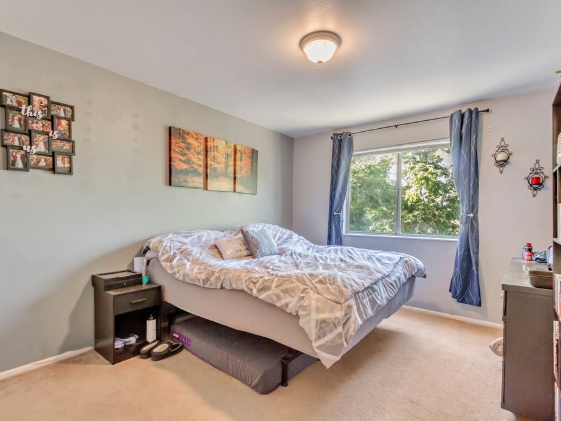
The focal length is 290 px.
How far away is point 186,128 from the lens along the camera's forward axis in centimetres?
322

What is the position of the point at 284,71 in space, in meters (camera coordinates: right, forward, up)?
(0.03, 2.58, 1.24)

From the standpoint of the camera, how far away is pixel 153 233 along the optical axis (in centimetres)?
291

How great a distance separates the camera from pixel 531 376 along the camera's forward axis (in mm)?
1617

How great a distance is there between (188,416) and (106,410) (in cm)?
51

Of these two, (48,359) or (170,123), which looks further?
(170,123)

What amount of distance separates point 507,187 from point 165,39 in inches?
142

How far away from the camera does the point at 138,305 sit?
2.40 meters

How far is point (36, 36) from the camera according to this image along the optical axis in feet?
6.80

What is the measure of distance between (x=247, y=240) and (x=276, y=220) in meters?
1.45

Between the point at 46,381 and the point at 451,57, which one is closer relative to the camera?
the point at 46,381

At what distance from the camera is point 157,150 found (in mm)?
2950

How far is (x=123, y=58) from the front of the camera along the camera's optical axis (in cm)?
236

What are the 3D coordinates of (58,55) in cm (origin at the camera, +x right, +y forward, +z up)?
(-178, 227, 125)

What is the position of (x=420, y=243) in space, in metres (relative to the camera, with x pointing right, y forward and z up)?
(1.78, 3.71, -0.42)

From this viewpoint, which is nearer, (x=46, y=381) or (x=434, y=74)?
(x=46, y=381)

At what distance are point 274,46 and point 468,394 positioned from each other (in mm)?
2796

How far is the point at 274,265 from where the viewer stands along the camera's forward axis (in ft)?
8.16

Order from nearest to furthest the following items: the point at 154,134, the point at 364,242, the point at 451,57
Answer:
the point at 451,57 < the point at 154,134 < the point at 364,242

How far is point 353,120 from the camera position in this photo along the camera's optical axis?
399 cm

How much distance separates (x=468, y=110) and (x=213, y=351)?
362cm

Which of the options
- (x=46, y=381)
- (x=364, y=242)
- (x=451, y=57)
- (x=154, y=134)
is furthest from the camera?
(x=364, y=242)

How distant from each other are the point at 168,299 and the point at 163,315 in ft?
0.86
